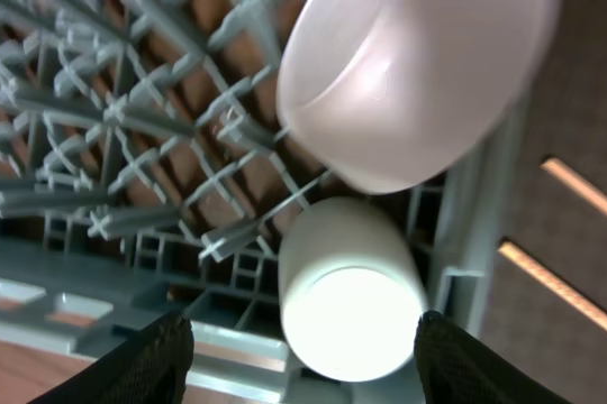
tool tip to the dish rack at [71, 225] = 22.3 cm
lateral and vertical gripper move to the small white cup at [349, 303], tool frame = 2.1 cm right; 3.0 cm down
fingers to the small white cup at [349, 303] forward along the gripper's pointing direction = 4.4 cm
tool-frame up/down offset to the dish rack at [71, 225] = 5.3 cm down
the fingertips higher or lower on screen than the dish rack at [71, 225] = lower
